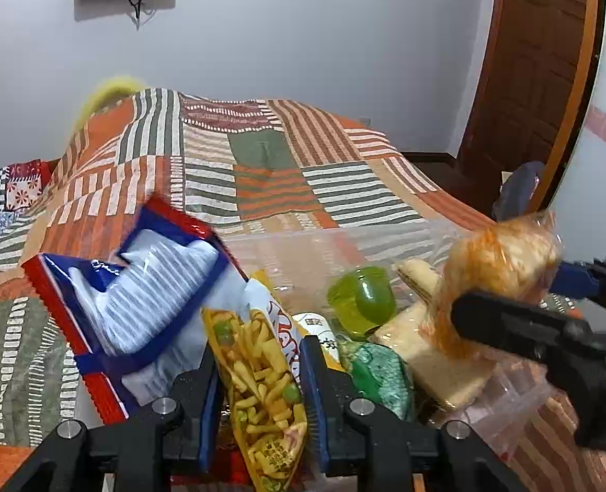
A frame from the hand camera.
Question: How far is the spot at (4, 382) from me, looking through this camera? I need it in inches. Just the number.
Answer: 5.2

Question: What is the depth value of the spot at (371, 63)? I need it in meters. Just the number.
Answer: 1.502

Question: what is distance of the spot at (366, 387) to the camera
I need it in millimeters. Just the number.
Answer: 134

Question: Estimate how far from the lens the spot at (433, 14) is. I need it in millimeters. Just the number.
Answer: 1399

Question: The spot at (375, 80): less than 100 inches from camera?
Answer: yes

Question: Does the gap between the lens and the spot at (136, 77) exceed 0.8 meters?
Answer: yes

